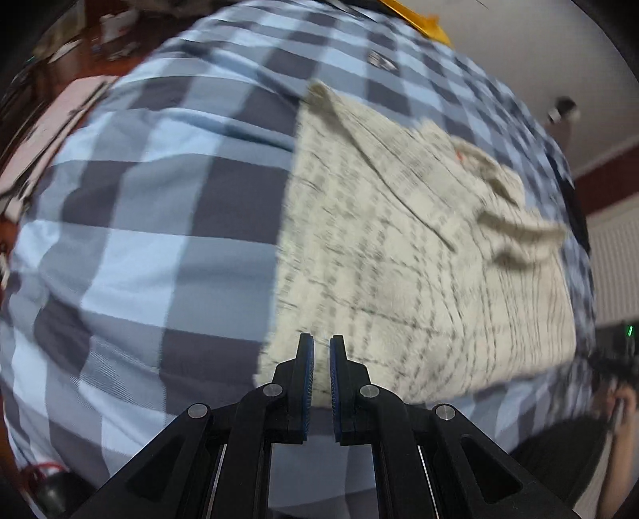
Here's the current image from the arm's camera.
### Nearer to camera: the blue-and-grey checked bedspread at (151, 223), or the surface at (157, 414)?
the surface at (157, 414)

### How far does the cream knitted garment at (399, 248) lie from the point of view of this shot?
0.193 m

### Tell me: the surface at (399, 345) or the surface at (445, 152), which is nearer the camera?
the surface at (399, 345)

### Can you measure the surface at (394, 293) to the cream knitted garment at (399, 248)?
0.040 m

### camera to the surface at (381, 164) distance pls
0.202 m

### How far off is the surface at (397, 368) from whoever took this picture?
0.159 m

